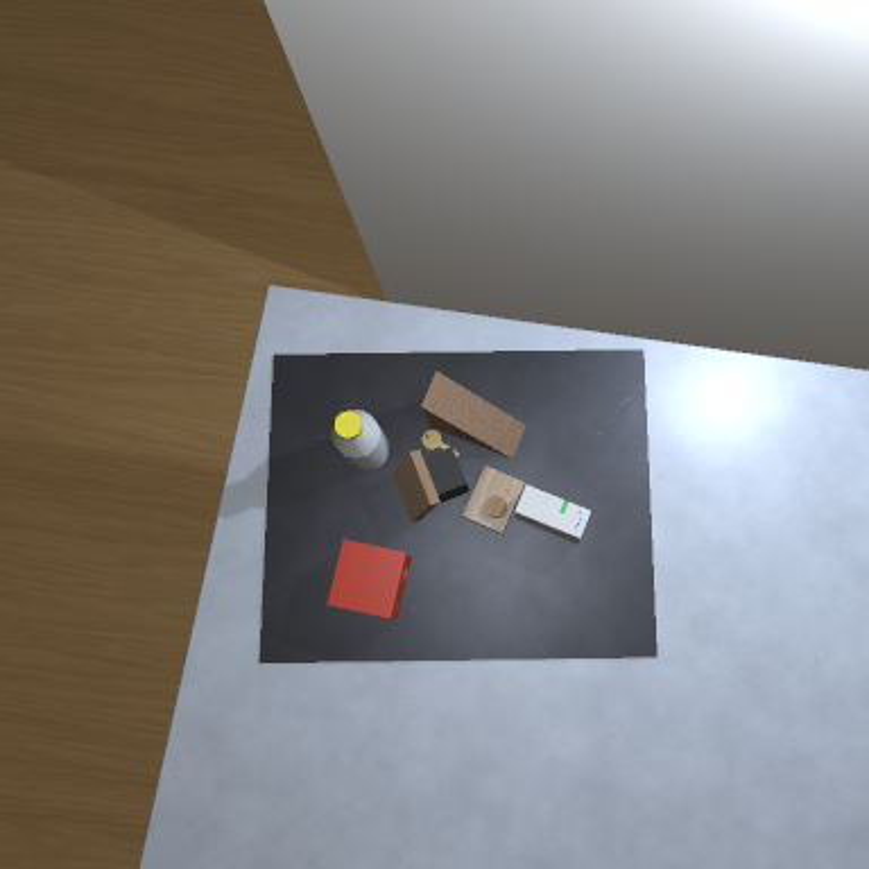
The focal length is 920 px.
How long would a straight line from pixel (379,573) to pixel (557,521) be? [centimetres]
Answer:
21.3 centimeters
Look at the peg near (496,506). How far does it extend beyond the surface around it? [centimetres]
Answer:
1.0 centimeters
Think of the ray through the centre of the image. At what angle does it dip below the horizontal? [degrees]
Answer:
76 deg
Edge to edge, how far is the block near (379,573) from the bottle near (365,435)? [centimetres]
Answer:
9.2 centimeters
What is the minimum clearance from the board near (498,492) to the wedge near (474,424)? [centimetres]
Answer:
2.2 centimeters
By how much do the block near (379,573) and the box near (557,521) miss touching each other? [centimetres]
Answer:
13.3 centimeters
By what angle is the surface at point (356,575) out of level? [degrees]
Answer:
0 deg
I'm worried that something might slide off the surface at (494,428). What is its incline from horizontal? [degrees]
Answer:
44 deg
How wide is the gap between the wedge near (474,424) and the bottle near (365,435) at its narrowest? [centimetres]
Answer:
5.5 centimeters
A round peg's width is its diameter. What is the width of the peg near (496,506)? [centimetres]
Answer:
2.6 centimeters
